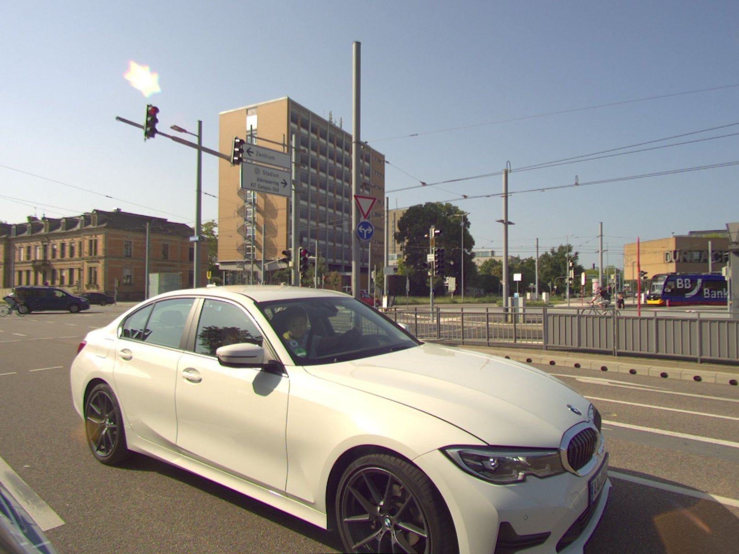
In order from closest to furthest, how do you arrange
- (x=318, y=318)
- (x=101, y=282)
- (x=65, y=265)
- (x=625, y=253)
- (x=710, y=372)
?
(x=318, y=318), (x=710, y=372), (x=625, y=253), (x=101, y=282), (x=65, y=265)

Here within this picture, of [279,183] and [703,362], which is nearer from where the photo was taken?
[703,362]

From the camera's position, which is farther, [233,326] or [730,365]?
[730,365]

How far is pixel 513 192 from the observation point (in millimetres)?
18316

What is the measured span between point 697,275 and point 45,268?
92032 millimetres

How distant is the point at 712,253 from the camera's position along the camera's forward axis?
2100 inches

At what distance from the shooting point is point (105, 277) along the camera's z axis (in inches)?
2716

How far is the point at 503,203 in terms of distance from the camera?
22.4 meters

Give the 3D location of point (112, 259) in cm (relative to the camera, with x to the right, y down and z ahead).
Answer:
(-3899, -257, 6991)

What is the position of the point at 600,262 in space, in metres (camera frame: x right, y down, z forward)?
(19.54, -1.19, 38.98)

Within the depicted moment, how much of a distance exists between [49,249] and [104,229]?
658 inches

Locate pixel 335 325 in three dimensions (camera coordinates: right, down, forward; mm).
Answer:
(-326, 447, 4349)

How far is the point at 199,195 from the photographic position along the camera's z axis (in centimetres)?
2111

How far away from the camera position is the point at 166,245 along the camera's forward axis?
77.9m

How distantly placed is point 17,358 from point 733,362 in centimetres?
1413

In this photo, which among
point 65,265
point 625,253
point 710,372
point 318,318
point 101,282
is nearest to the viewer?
point 318,318

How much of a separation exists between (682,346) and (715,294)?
155 ft

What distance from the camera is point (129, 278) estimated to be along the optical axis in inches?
2869

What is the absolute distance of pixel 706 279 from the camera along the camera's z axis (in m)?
46.3

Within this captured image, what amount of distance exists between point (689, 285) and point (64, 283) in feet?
284

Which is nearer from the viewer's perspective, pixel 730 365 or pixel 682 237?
pixel 730 365

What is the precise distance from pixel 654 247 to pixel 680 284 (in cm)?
1137

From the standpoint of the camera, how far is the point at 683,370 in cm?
828
